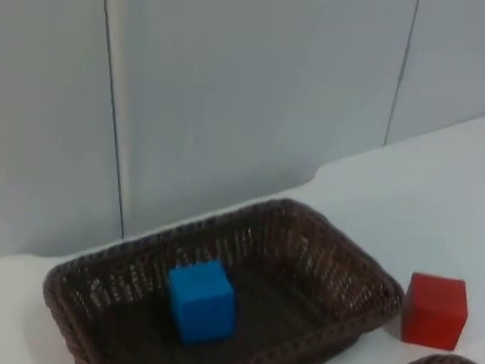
[request] Find the true width of the blue cube at (200, 289).
[reply] 57 millimetres
